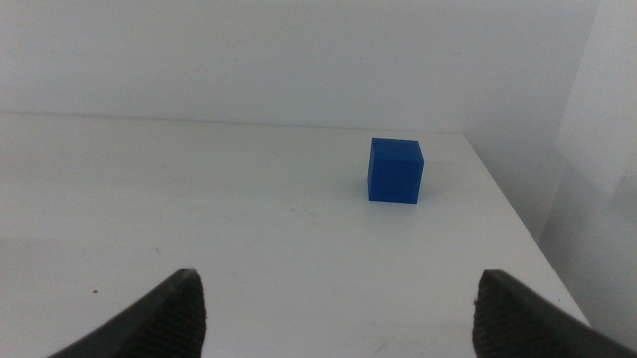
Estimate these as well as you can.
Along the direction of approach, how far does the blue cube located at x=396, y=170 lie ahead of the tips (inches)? 13
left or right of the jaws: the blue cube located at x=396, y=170 right
